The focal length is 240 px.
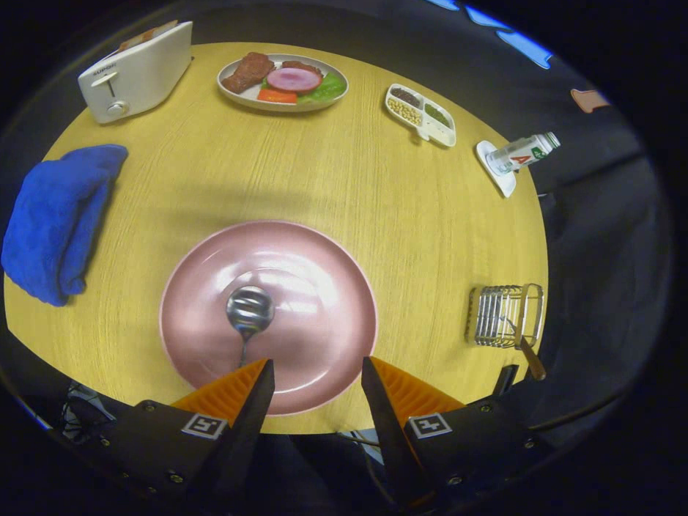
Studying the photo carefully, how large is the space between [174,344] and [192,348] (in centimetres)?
1.9

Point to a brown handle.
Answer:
[531, 357]

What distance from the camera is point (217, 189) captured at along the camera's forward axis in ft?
0.73

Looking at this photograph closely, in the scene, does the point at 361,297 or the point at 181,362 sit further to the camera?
the point at 361,297

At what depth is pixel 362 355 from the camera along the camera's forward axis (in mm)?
221

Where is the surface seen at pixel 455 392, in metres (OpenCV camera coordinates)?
(0.191, 0.248, 0.306)

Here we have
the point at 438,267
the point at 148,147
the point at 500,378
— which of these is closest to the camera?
the point at 148,147

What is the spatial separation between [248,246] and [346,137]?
0.22 metres

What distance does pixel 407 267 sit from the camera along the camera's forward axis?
297mm

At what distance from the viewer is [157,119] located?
194 millimetres

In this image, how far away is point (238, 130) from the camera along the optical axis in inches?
9.38

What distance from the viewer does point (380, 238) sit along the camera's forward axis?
0.945 ft

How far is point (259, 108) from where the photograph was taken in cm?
24.5

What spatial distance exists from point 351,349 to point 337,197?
7.66 inches

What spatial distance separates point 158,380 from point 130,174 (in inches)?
10.69

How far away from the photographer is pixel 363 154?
30.1 cm

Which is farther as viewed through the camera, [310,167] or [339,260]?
[310,167]

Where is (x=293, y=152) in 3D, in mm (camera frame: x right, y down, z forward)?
(-58, -149, 262)
